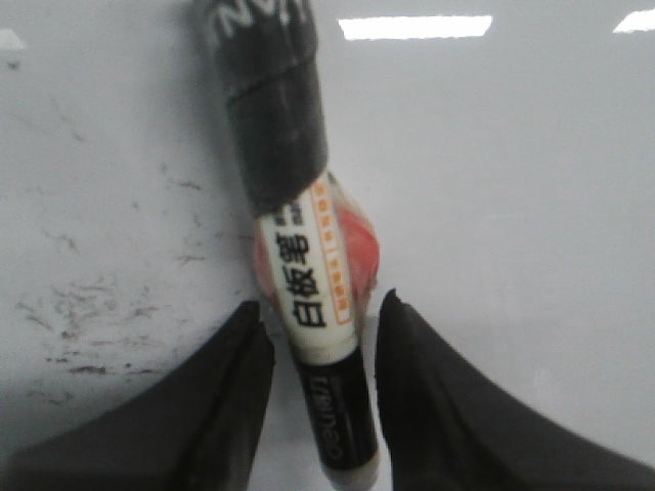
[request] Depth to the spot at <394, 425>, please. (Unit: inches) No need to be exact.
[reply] Around 4 in
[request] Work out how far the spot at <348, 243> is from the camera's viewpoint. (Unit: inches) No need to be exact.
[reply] Around 4 in
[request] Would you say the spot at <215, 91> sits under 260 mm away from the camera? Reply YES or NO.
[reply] YES
